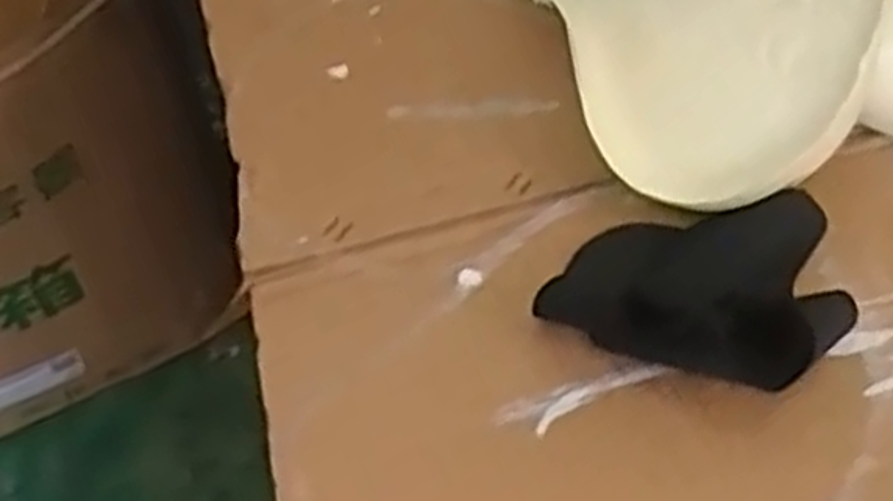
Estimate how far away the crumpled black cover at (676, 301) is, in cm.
63.2
